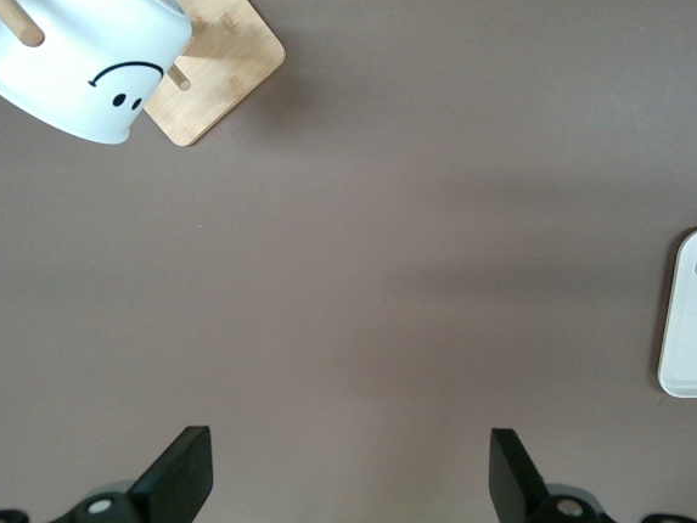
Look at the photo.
In photo terms, if a rope tied to the wooden peg at pixel (29, 27) is pulled rightwards, does the wooden peg at pixel (29, 27) move away from the centre or toward the centre?
1) toward the centre 2) away from the centre
Answer:
1
Relative to the white cup at pixel (116, 32), is the camera's pointing error a leftward one?
1) no 2) yes
Answer:
1
